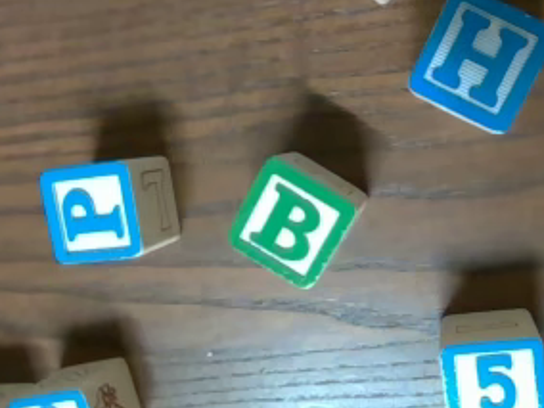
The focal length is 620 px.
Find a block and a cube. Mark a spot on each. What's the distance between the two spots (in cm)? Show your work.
Block: pixel (301, 209), depth ≈ 18.1 cm
Cube: pixel (489, 46), depth ≈ 16.4 cm
Offset in the image plane ≈ 6.6 cm
Depth offset = 18.1 - 16.4 = 1.7 cm
Straight-line distance = sqrt(offset in the image plane^2 + depth offset^2) = sqrt(6.6^2 + 1.7^2) = 6.8 cm
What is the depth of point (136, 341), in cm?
23.1
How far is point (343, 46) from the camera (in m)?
0.20
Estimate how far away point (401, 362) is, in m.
0.22
